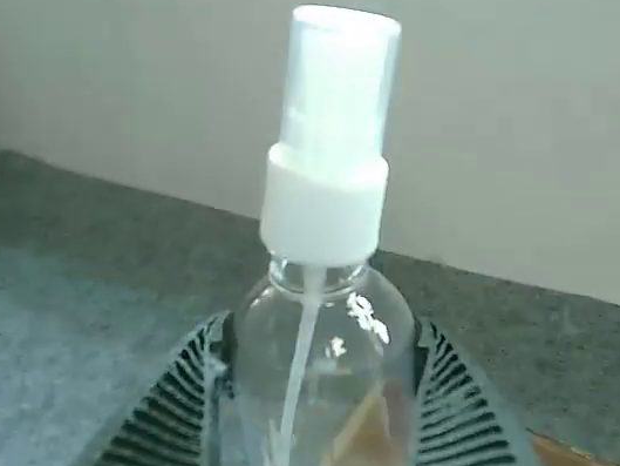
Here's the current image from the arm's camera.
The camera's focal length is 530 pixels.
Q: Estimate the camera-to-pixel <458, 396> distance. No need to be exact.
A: 9 centimeters.
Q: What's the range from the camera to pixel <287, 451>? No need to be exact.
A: 12 centimeters.
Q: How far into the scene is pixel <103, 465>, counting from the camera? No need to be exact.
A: 8 centimeters.
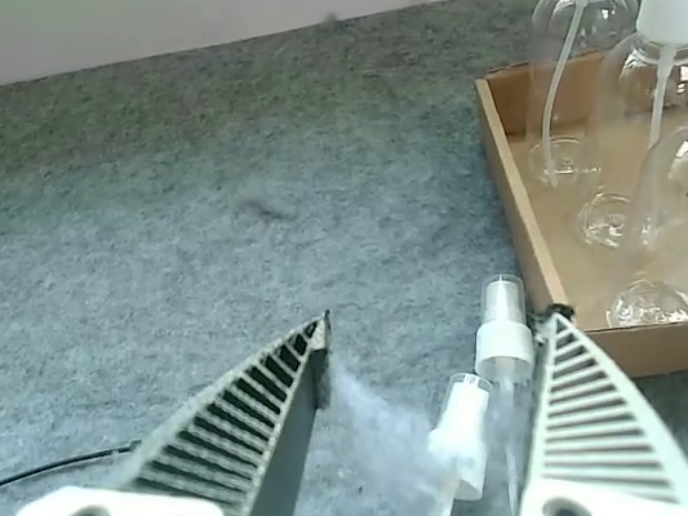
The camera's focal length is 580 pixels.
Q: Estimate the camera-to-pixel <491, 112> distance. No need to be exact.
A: 28 centimeters.
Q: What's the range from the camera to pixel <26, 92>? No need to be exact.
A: 45 centimeters.
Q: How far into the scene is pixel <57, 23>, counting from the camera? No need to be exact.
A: 43 centimeters.
